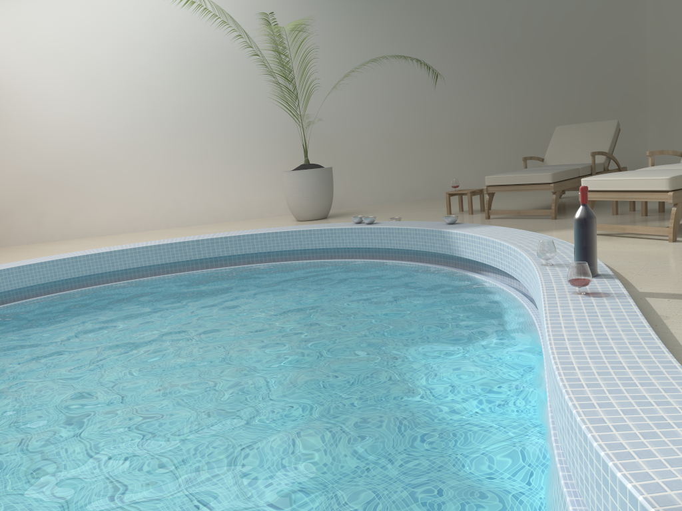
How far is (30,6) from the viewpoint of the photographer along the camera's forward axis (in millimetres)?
7643

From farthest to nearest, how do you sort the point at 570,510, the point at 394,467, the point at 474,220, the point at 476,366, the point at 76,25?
the point at 76,25 > the point at 474,220 > the point at 476,366 > the point at 394,467 > the point at 570,510

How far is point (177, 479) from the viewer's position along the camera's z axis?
6.61ft

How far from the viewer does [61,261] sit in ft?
18.4

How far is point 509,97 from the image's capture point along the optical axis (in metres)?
8.72

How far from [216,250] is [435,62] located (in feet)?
14.7

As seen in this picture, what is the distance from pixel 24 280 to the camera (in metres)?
5.42

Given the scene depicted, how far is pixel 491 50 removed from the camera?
338 inches

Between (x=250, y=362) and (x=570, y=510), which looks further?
(x=250, y=362)

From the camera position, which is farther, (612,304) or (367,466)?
(612,304)

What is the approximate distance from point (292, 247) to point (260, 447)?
3942mm

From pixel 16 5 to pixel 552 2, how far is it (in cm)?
734

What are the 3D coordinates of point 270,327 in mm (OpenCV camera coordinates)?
(-453, 457, 3771)

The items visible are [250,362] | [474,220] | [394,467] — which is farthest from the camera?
[474,220]

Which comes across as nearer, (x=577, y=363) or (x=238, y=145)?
(x=577, y=363)

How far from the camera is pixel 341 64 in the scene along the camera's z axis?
8308 mm

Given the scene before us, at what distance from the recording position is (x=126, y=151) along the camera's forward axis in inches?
318

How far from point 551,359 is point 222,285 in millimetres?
3814

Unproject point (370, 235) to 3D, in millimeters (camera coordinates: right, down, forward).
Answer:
(284, -194, 5654)

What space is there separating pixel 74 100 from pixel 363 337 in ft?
20.9

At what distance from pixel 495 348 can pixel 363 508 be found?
1442mm

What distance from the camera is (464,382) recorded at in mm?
2585

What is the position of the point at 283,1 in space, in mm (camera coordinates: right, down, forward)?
(-787, -3472, 8070)
